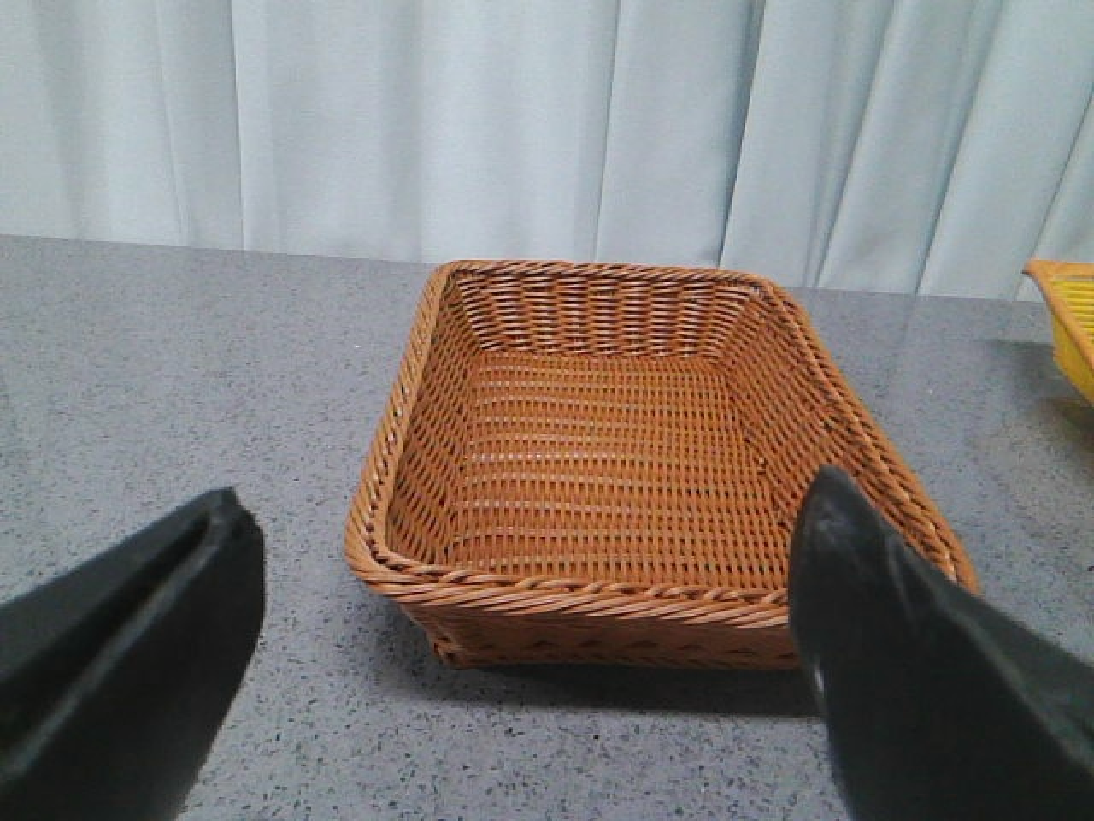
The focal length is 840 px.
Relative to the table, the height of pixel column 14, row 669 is 8.6 inches.
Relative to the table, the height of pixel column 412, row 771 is 0.0 inches.
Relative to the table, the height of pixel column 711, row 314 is 1.7 inches.
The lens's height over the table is 10.6 inches.
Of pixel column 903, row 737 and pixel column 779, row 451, pixel column 903, row 737 is higher.
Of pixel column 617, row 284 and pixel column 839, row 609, pixel column 617, row 284 is lower.
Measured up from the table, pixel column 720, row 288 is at 2.4 inches.
